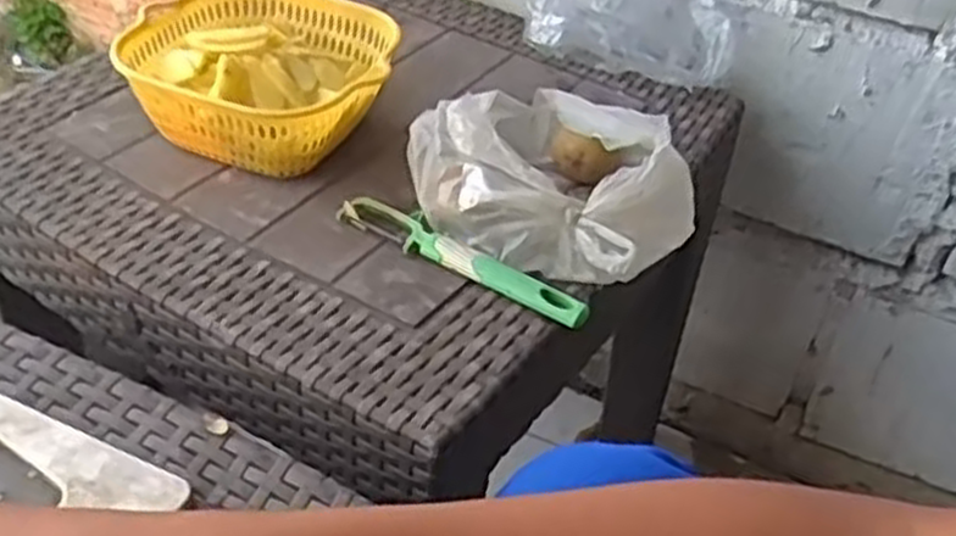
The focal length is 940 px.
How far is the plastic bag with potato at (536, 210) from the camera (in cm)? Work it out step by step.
Edge pixels: (409, 172), (695, 203)
Real span ≈ 18.5 cm
Span in pixels = sqrt((695 - 409)^2 + (203 - 172)^2) = 288 px
Distance = focal length * real span / span in pixels = 940 * 18.5 / 288 = 60.4 cm
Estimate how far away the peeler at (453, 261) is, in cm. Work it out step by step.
Edge pixels: (348, 200), (587, 319)
Real span ≈ 16.6 cm
Span in pixels = sqrt((587 - 348)^2 + (319 - 200)^2) = 267 px
Distance = focal length * real span / span in pixels = 940 * 16.6 / 267 = 58.4 cm
